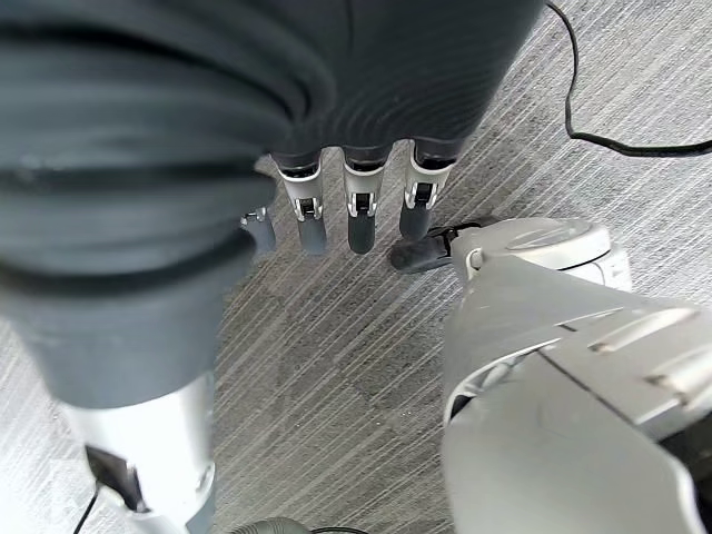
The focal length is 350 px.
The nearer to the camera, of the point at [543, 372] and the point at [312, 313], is the point at [543, 372].
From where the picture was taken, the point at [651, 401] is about 78 millimetres away.
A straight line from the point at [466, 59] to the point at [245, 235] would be 56 millimetres long.
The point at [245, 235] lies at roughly 62 millimetres from the camera.
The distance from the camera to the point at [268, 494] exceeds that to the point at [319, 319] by 153 millimetres.
